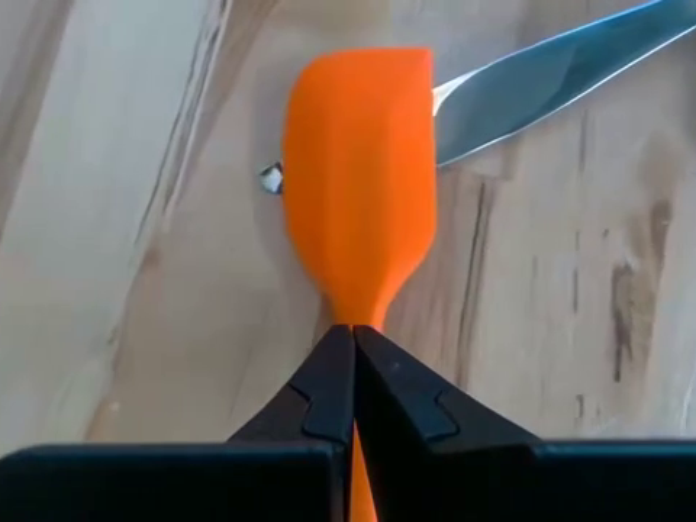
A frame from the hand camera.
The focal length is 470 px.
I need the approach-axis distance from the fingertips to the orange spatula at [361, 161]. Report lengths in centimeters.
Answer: 1.9
